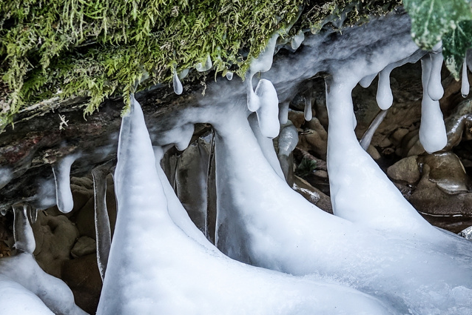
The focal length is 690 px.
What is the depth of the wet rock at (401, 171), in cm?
395.5
